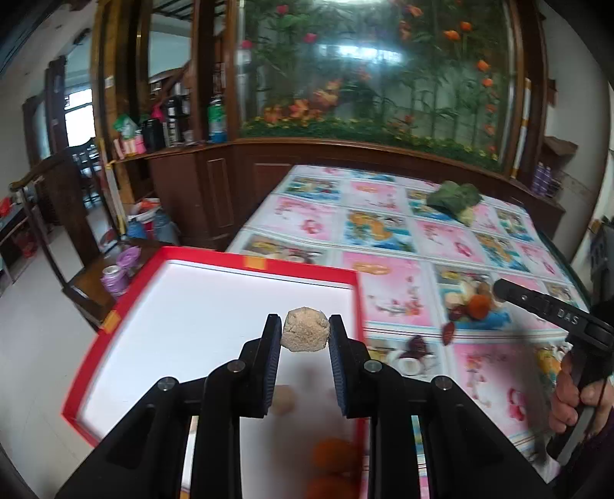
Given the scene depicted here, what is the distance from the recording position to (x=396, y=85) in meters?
0.984

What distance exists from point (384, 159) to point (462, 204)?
867 mm

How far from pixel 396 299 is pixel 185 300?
25.7 cm

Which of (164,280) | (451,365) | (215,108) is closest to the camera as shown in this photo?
(451,365)

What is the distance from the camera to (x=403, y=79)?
3.122 ft

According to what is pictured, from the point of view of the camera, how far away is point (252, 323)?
0.778ft

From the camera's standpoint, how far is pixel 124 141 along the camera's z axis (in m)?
1.200

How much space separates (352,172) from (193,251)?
0.489 m

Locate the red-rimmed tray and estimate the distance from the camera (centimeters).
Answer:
[215, 307], 24.8 centimeters

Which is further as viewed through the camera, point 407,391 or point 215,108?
point 215,108

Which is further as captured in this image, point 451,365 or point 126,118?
point 126,118

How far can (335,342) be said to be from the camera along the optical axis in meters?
0.093

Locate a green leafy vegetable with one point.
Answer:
(455,200)

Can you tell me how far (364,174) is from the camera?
0.608 meters

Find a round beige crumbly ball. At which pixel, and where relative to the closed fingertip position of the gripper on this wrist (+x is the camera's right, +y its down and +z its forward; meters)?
(306, 329), offset (0.001, -0.001, -0.019)

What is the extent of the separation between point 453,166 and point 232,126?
133.7 centimetres

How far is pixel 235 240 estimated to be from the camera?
0.354 meters

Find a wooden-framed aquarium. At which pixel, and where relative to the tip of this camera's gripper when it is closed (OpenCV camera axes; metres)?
(376,77), offset (0.400, -1.043, 0.846)

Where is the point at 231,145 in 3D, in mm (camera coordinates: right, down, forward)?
(-442, -695, 1271)

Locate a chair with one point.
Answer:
[71,214]

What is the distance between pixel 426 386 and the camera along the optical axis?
2.64 inches

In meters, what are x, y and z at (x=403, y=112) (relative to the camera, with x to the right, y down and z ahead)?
(0.565, -0.841, 1.078)
